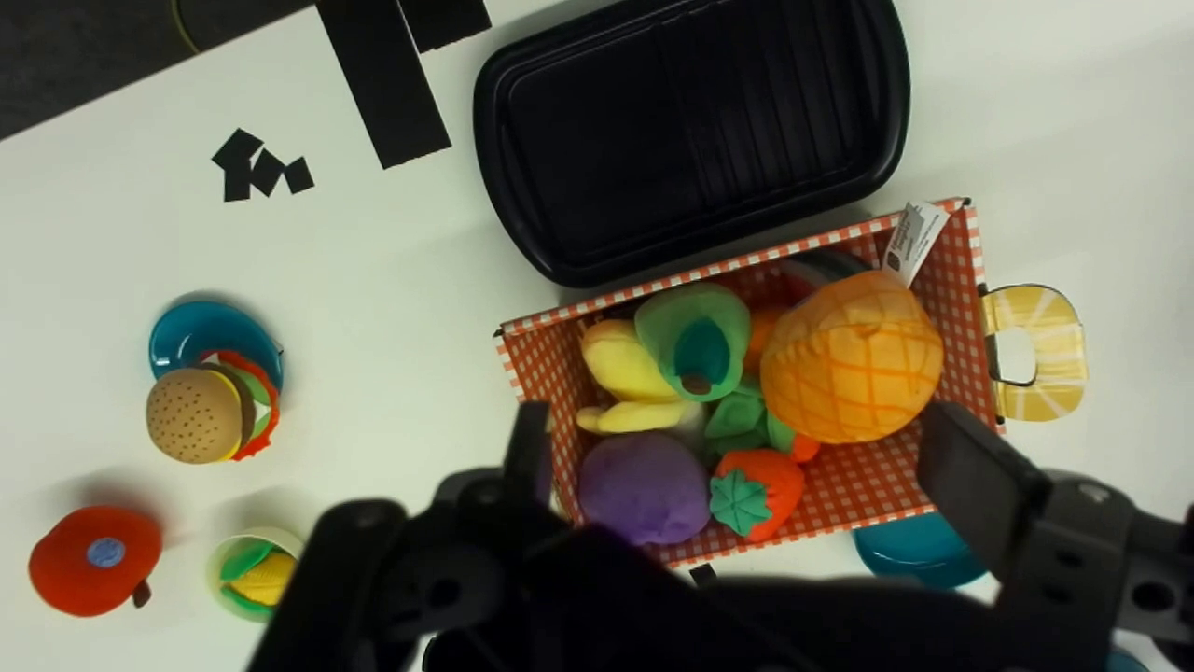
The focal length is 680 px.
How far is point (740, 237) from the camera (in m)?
0.45
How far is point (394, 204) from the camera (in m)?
0.47
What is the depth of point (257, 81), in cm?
45.2
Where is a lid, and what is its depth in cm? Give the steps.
Pixel: (690, 119)
Endpoints: (486, 183), (904, 46)
Span in the image = sqrt((904 - 486)^2 + (183 - 46)^2) = 440 px
Actual span ≈ 25.9 cm
Distance from the camera = focal length * actual span / span in the image = 680 * 25.9 / 440 = 40.0 cm
